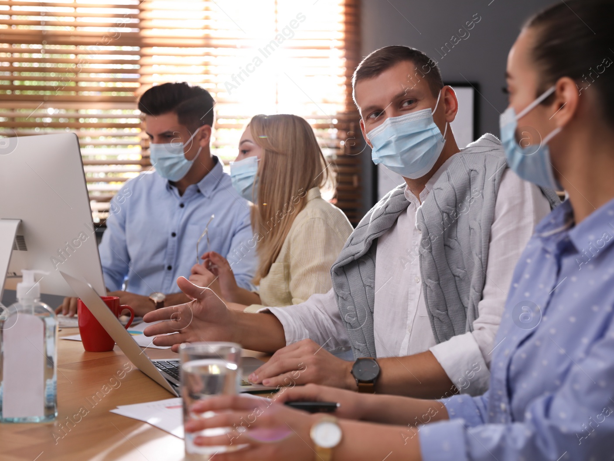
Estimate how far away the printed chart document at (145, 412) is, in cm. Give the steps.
Edge pixels: (111, 410), (183, 438)
True size ≈ 11.4 cm
Size in the image = √((183 - 111)² + (438 - 410)²) = 77 px
Focal length ≈ 560 px
Depth = focal length · true size / size in the image = 560 · 11.4 / 77 = 82.9 cm
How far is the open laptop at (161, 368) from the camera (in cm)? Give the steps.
Edge pixels: (61, 272), (262, 364)
True size ≈ 37.9 cm
Size in the image = √((262 - 61)² + (364 - 272)²) = 221 px
Depth = focal length · true size / size in the image = 560 · 37.9 / 221 = 96.0 cm
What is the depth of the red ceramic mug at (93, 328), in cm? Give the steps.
Edge pixels: (77, 316), (134, 316)
True size ≈ 12.7 cm
Size in the image = 134 - 77 = 57 px
Depth = focal length · true size / size in the image = 560 · 12.7 / 57 = 124.8 cm
